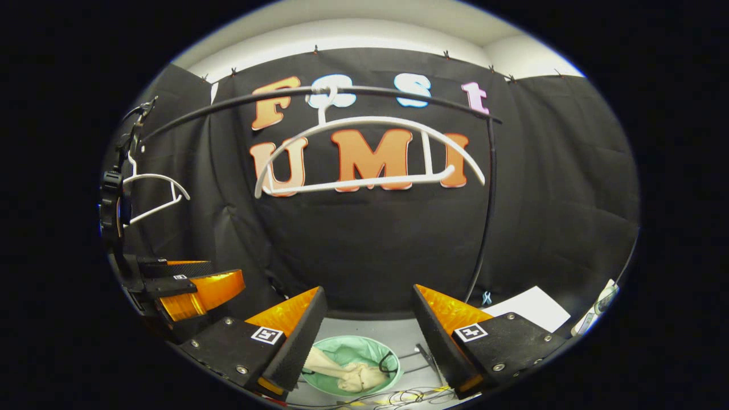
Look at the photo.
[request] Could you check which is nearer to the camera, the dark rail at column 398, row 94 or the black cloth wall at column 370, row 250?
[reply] dark rail
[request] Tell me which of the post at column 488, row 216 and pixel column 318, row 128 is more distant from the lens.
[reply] post at column 488, row 216
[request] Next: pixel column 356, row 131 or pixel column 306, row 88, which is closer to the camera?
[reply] pixel column 306, row 88
